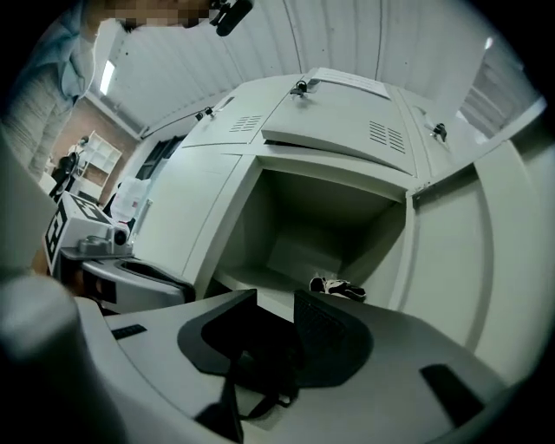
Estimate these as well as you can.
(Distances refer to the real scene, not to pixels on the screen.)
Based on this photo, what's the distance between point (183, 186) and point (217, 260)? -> 0.180 meters
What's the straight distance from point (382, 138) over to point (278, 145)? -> 0.174 meters
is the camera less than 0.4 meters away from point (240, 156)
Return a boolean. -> true
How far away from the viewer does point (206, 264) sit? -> 0.182 meters
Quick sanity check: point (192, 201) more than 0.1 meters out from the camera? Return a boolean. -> true
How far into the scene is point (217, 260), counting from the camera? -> 0.195 meters
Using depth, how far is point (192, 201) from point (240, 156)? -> 0.121 meters
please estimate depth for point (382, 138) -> 0.151 meters
